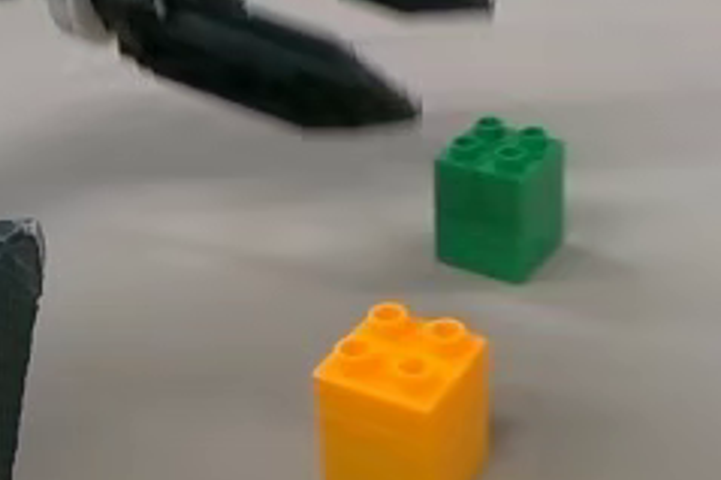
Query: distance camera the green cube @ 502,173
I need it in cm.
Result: 35.2
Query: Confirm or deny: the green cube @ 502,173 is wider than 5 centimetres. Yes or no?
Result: no
